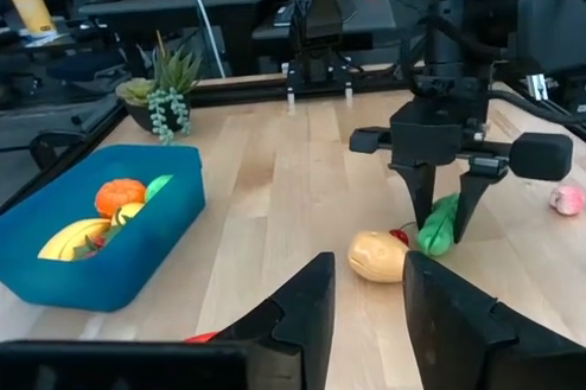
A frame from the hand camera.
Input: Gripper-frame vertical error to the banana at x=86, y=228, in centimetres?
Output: down 9.5 centimetres
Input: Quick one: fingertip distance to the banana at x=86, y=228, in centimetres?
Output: 36.3 centimetres
